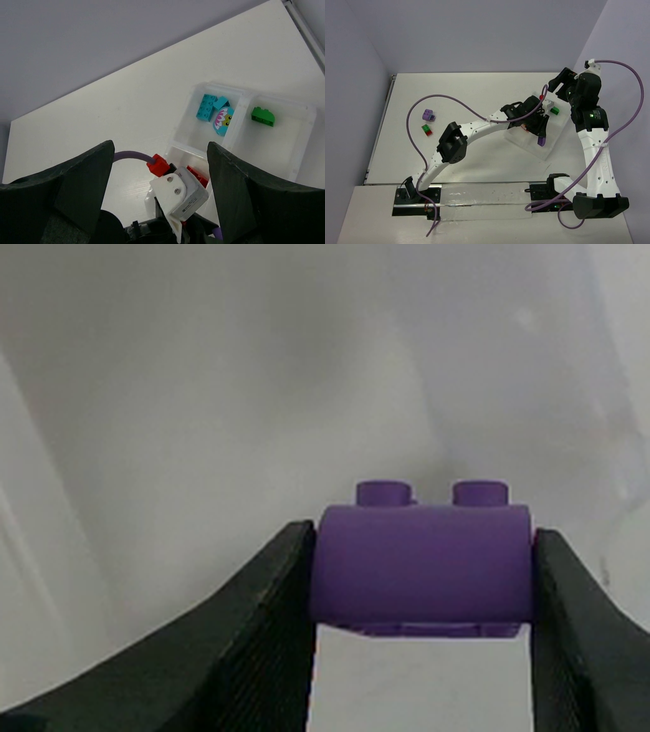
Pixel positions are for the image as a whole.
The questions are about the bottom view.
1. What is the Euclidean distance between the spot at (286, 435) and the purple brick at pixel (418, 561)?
12.2 cm
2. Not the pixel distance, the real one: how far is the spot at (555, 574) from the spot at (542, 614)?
0.5 cm
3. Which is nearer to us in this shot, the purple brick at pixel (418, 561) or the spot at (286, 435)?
The purple brick at pixel (418, 561)
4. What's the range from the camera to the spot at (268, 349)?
25.2 cm
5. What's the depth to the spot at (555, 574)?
11.9 cm
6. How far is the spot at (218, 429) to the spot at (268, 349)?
2.4 cm
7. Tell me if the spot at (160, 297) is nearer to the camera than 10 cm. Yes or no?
No
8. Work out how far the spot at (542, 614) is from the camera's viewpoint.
11.8 cm
